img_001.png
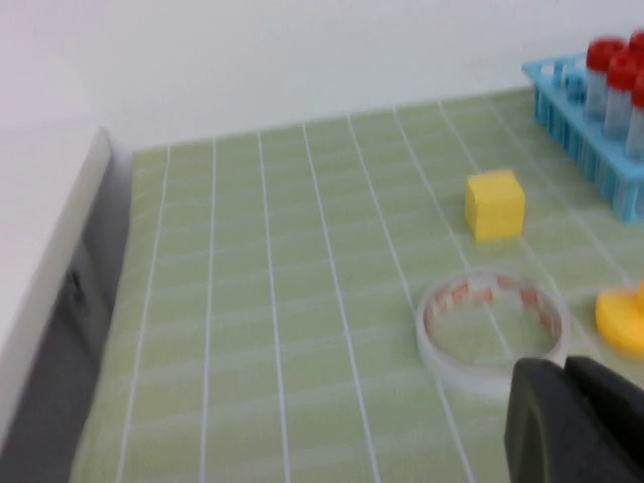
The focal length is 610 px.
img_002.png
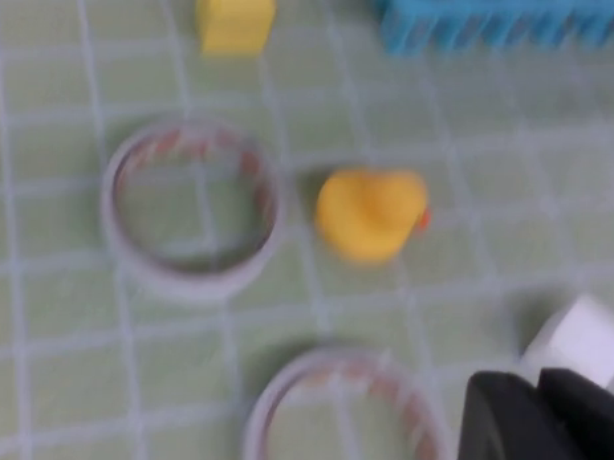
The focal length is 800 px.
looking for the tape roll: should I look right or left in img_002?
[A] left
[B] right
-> A
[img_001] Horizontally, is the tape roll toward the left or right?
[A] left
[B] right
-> B
